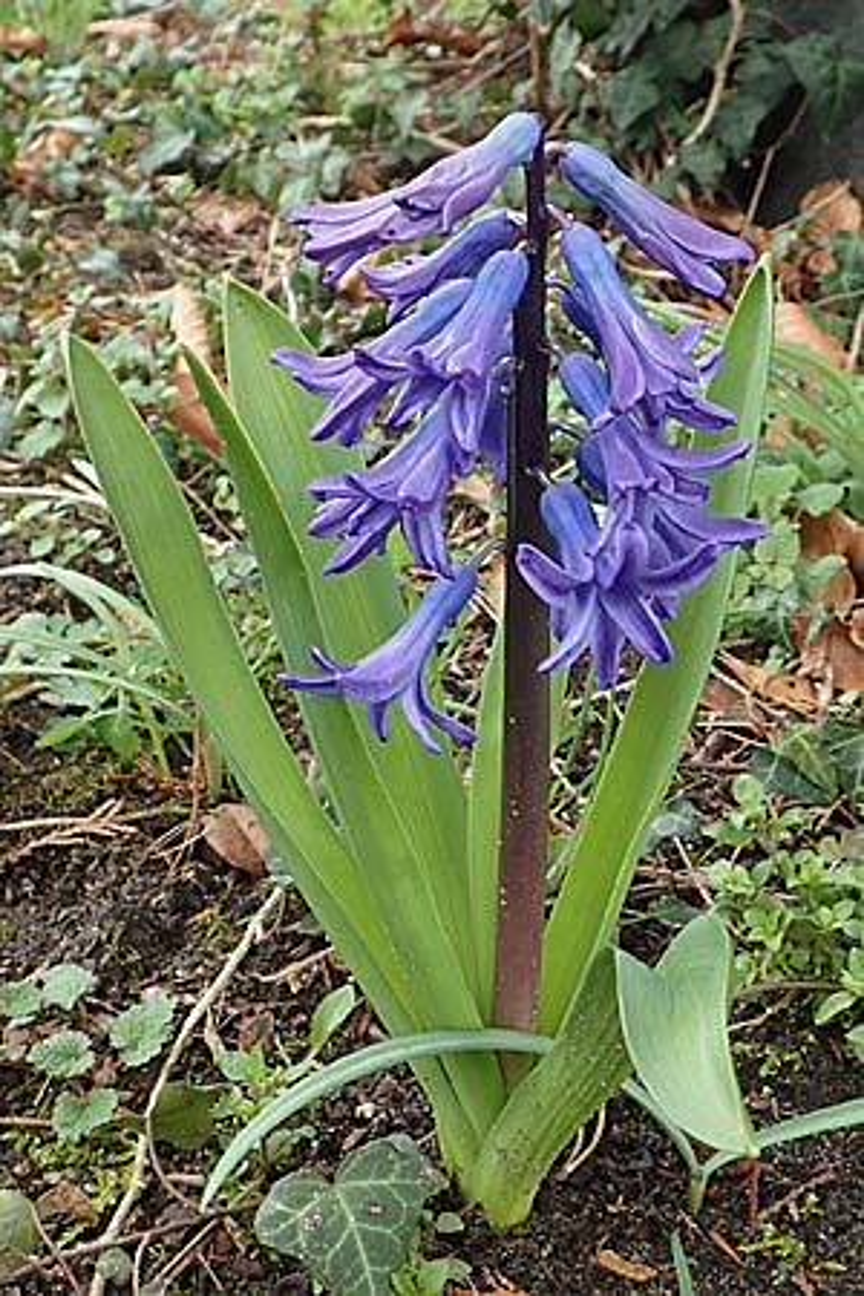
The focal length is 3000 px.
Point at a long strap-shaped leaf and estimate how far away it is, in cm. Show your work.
Position in the image: (617, 845)
Edge pixels: (505, 1225), (764, 266)
Apparent span = sqrt((764 - 505)^2 + (1225 - 266)^2) = 993 px
Physical span ≈ 21.8 cm
Depth = focal length * physical span / apparent span = 3000 * 21.8 / 993 = 65.9 cm
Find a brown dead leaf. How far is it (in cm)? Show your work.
Position in the image: (182, 375)
Edge pixels: (182, 283), (200, 444)
Apparent span = sqrt((200 - 182)^2 + (444 - 283)^2) = 162 px
Physical span ≈ 5.8 cm
Depth = focal length * physical span / apparent span = 3000 * 5.8 / 162 = 107.4 cm
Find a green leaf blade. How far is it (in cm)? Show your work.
Position in the image: (686, 1035)
Edge pixels: (672, 943), (709, 1144)
Apparent span = sqrt((709 - 672)^2 + (1144 - 943)^2) = 204 px
Physical span ≈ 4.1 cm
Depth = focal length * physical span / apparent span = 3000 * 4.1 / 204 = 60.3 cm
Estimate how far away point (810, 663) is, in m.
0.87
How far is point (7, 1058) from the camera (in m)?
0.76
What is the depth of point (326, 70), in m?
1.32
